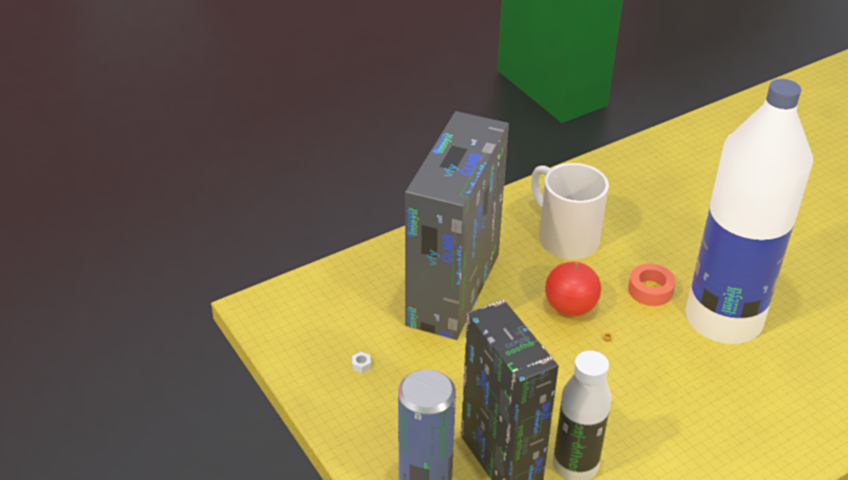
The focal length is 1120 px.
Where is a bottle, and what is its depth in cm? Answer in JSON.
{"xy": [750, 219], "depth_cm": 113.6}
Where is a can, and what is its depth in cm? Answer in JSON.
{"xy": [426, 426], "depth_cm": 101.6}
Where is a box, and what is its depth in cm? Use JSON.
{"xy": [506, 394], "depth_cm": 100.7}
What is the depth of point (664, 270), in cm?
131.3
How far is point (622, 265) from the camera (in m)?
1.347
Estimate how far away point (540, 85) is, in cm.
275.1
